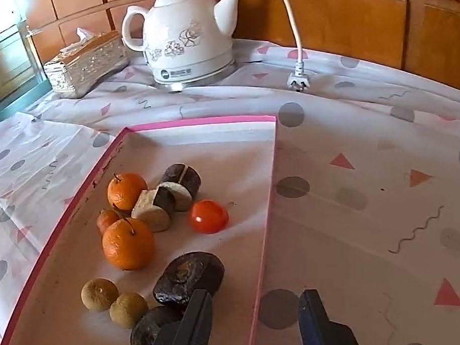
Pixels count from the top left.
gripper opening for the red tomato: 3.3 centimetres
the tissue box located at column 86, row 66 or the red tomato farther away: the tissue box
which farther the shallow pink-rimmed box located at column 262, row 215 or the white ceramic electric kettle: the white ceramic electric kettle
